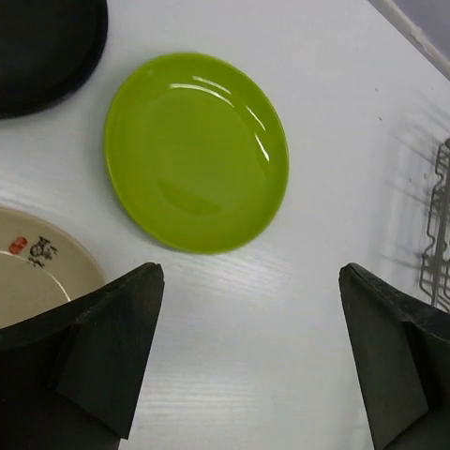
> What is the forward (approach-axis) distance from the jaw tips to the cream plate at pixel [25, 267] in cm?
3.8 centimeters
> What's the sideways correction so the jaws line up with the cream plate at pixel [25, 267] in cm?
Left 13.7 centimeters
